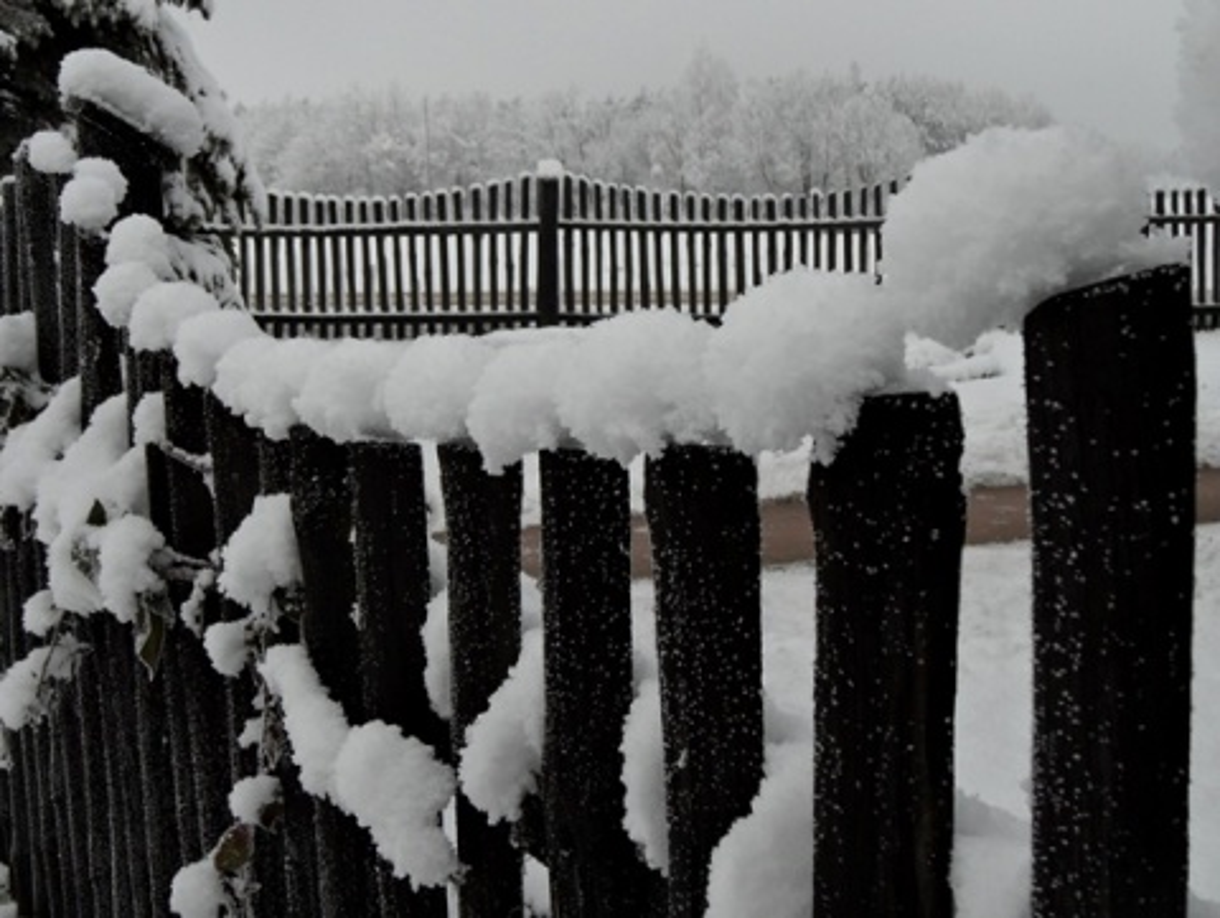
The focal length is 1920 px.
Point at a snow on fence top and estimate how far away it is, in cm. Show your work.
Position in the image: (133, 97)
Edge pixels: (64, 59), (202, 138)
Size in pixels = √((202 − 64)² + (138 − 59)²) = 159 px
True size ≈ 19.2 cm
Distance from the camera = focal length × true size ÷ size in pixels = 1920 × 19.2 ÷ 159 = 231.8 cm
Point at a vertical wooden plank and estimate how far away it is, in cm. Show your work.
Position in the image: (1111, 591)
Edge pixels: (1111, 916), (1117, 280)
Size in pixels = √((1117 − 1111)² + (916 − 280)²) = 636 px
True size ≈ 40.2 cm
Distance from the camera = focal length × true size ÷ size in pixels = 1920 × 40.2 ÷ 636 = 121.4 cm
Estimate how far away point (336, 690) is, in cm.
193.1
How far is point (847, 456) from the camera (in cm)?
130.0
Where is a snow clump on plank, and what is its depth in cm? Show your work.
Position in the image: (1015, 230)
Edge pixels: (883, 273), (1145, 181)
Size in pixels = √((1145 − 883)² + (273 − 181)²) = 278 px
True size ≈ 17.2 cm
Distance from the camera = focal length × true size ÷ size in pixels = 1920 × 17.2 ÷ 278 = 118.8 cm
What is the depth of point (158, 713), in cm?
233.7
